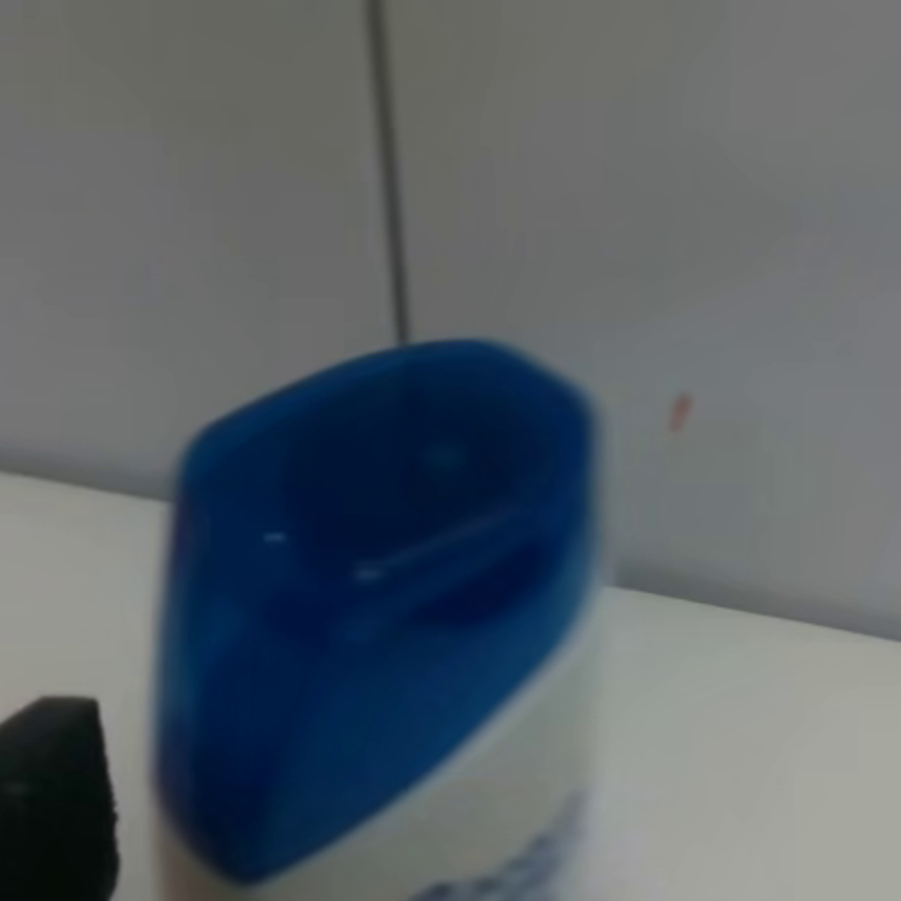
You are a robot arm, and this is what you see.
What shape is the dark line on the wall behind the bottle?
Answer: Thin, straight and nearly vertical.
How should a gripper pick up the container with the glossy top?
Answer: Grip its sides gently and keep it upright.
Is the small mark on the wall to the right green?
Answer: No, it's reddish.
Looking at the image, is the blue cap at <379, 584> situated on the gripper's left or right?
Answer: Easy: left.
